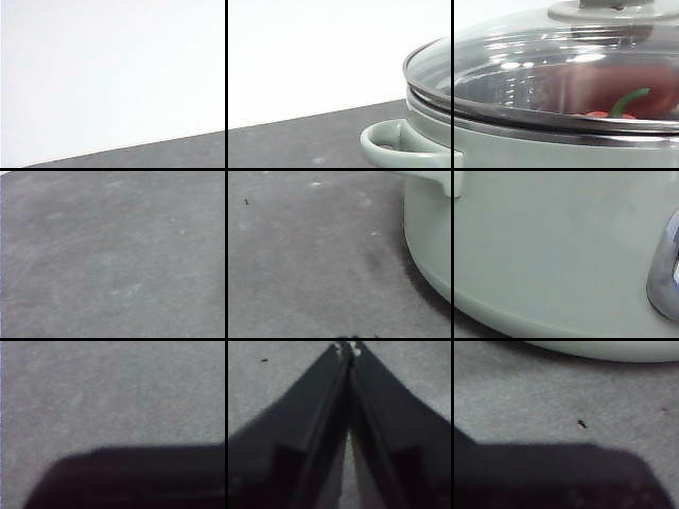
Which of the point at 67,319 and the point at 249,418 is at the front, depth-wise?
point at 249,418
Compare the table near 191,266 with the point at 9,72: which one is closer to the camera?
table near 191,266
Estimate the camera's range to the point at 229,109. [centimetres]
73.7
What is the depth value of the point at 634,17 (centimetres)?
24.5
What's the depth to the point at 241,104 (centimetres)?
74.0
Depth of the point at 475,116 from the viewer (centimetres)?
23.2
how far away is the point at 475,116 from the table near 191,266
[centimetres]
27.7
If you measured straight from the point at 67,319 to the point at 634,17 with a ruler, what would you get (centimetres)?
41.4
